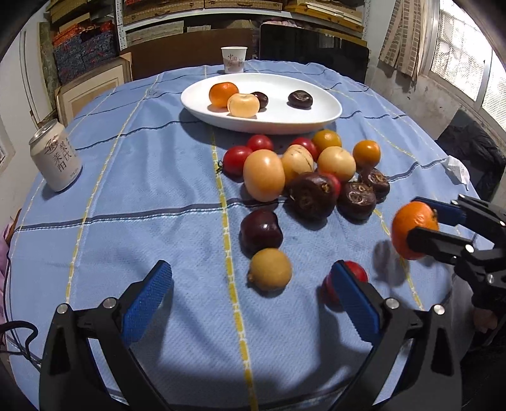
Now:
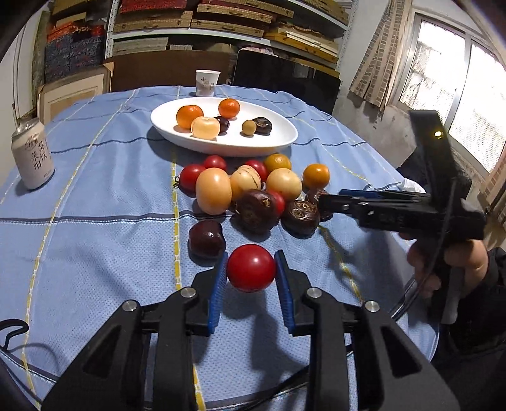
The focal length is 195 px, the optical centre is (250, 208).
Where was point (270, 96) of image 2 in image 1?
[303, 68]
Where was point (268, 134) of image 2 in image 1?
[309, 109]
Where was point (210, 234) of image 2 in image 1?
[266, 226]
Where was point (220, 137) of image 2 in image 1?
[260, 113]
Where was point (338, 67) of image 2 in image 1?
[364, 36]
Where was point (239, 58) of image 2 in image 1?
[261, 32]
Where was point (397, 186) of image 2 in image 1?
[441, 163]
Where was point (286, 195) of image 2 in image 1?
[341, 176]
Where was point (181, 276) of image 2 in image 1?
[234, 274]
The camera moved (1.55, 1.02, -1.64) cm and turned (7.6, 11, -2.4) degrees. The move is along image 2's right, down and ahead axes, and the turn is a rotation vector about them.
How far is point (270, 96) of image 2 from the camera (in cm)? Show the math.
In image 1: (303, 68)
Lens distortion: too large to triangulate
Depth ~ 66.3 cm
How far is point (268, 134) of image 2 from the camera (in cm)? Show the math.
In image 1: (309, 109)
Lens distortion: too large to triangulate
Depth ~ 34.7 cm
